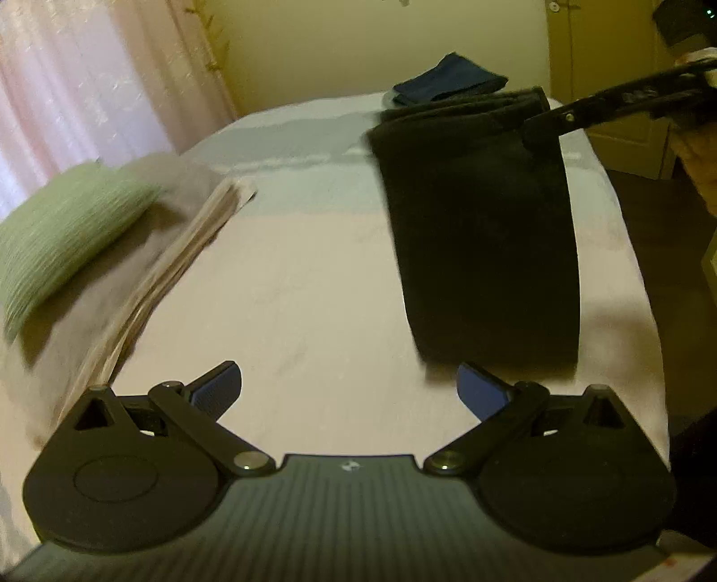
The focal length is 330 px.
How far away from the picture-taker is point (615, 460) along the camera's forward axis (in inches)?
1.94

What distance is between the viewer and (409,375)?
1.165 ft

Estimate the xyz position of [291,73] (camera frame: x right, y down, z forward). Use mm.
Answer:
(-422, -1531, 1976)

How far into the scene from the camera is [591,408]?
2.94 inches

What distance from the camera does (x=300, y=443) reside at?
327mm

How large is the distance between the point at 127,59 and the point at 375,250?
1914 mm

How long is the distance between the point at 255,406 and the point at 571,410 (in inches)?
14.07

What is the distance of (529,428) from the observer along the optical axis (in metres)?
0.074

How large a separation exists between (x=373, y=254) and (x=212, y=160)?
0.892 metres

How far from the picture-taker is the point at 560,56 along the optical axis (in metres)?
1.137

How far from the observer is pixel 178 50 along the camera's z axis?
1473mm

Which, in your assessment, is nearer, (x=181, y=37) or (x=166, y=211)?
(x=166, y=211)

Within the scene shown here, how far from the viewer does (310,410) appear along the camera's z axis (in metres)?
0.354

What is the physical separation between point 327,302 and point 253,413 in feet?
0.592

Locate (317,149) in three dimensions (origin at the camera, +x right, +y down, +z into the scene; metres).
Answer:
(-0.095, -0.401, 0.892)

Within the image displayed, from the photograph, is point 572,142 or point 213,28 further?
point 213,28

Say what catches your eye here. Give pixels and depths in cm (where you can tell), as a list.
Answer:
- yellow cabinet door (604,67)
- green cushion (62,223)
- pale pink bedspread (291,291): 49.3 cm
- folded dark blue garment (448,83): 82.8 cm
- black pants (484,233)

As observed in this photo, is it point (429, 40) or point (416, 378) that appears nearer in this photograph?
point (416, 378)
